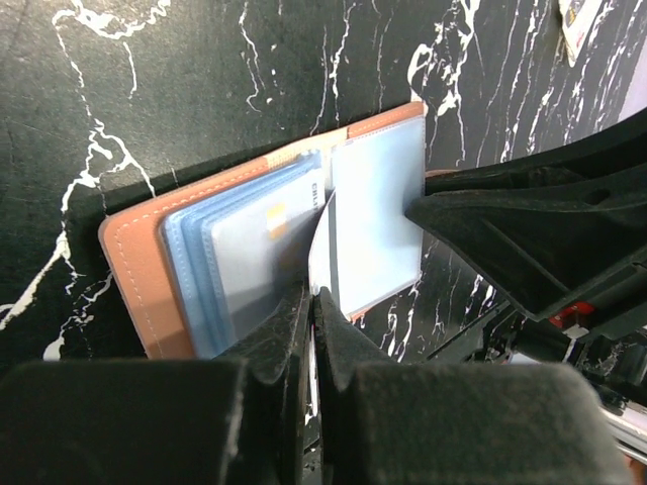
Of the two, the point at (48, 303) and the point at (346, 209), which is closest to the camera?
It's the point at (48, 303).
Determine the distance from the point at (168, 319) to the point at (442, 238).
Close to 13.4cm.
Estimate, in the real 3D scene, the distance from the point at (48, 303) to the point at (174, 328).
About 3.5cm.
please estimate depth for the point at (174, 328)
I'd say 12.4cm.
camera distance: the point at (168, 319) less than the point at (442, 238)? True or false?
true
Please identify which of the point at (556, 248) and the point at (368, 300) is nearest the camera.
The point at (556, 248) is closer.
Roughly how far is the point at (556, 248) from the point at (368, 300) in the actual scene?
Somewhere around 8.9cm.
